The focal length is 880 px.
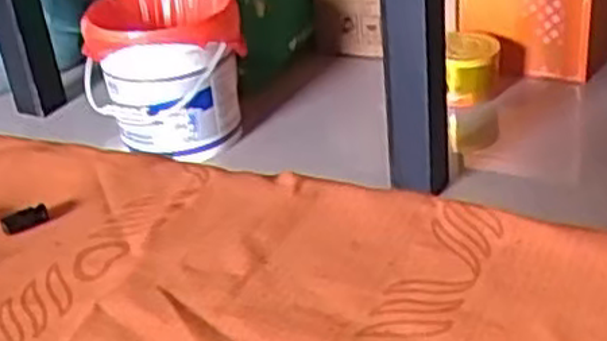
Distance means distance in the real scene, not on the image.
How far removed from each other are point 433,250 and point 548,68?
54.45 inches

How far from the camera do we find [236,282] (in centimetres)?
45.0

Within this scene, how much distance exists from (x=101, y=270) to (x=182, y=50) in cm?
99.6

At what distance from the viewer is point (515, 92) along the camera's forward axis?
68.58 inches

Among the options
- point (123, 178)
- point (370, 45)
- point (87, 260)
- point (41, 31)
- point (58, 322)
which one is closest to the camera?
point (58, 322)

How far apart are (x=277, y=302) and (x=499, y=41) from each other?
1384 mm

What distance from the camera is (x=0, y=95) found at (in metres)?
1.797

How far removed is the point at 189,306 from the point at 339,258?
0.269 ft

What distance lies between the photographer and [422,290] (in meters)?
0.429

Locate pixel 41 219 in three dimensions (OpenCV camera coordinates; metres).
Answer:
(-0.153, 0.028, 0.518)

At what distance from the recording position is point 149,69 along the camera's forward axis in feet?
4.789

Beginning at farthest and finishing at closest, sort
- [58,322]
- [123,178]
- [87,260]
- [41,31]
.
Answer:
1. [41,31]
2. [123,178]
3. [87,260]
4. [58,322]

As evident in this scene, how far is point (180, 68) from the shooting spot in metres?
1.462

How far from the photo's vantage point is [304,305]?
0.430m

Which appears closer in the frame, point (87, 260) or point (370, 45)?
point (87, 260)

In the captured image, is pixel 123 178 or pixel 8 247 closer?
pixel 8 247

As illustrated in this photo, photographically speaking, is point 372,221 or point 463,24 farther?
point 463,24

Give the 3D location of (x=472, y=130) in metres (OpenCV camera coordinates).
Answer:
(0.317, -0.076, 1.653)

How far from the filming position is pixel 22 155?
1.915 feet

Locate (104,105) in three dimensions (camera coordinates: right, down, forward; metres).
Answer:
(-0.344, -0.112, 1.530)

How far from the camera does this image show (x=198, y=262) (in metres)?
0.466

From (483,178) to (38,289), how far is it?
1.520 m

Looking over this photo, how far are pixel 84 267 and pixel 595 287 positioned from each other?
0.861 feet
